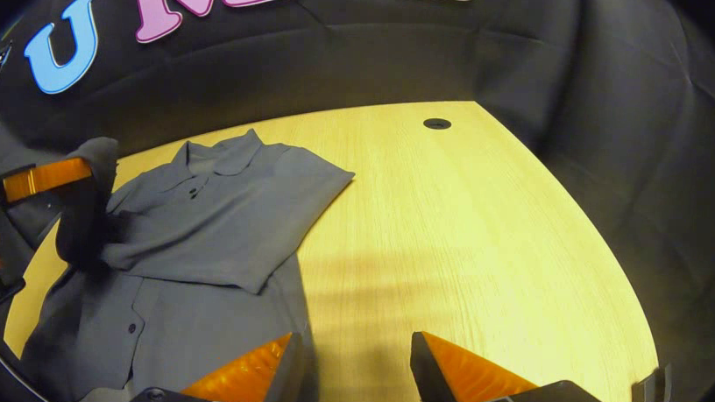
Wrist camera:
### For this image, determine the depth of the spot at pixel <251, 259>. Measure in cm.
It's roughly 26.2 cm from the lens.

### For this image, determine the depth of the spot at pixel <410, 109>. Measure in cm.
It's roughly 59.4 cm from the lens.

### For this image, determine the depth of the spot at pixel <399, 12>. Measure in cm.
It's roughly 41.8 cm from the lens.

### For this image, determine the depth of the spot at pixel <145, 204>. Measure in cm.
It's roughly 41.5 cm from the lens.

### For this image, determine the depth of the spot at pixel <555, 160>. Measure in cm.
It's roughly 54.3 cm from the lens.

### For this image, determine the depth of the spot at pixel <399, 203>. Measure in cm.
It's roughly 34.6 cm from the lens.

